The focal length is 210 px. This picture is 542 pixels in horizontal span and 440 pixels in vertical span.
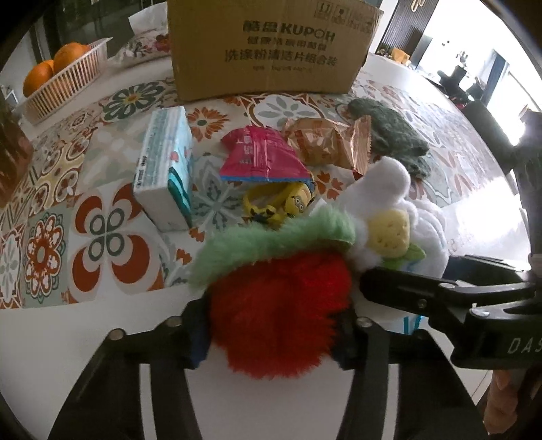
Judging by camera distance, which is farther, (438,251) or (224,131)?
(224,131)

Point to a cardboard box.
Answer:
(267, 47)

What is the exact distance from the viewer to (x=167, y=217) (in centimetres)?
11.6

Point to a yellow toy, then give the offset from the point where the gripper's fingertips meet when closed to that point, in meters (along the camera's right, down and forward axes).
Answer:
[281, 203], offset (0.008, -0.052, -0.001)

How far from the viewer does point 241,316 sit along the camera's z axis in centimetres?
7.7

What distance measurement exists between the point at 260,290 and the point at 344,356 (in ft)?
0.142

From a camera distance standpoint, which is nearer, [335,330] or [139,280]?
[335,330]

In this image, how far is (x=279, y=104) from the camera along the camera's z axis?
0.686 ft

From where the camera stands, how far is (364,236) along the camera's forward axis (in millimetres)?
96

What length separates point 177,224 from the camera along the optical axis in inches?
4.97

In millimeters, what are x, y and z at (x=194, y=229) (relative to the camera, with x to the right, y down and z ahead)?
(-51, 0, 138)

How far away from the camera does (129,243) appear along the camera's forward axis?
0.126m

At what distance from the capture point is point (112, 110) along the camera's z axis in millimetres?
181

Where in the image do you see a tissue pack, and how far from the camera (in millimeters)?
(166, 172), 92 millimeters

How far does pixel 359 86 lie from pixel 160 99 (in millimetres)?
318

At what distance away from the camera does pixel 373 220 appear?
97 millimetres

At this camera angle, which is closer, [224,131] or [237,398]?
[237,398]

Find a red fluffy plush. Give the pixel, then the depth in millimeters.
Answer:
[277, 304], 80 millimeters

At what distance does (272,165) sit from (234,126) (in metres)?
0.087

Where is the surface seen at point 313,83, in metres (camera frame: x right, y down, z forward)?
(0.056, -0.186, 0.212)

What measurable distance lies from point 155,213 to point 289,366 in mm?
107
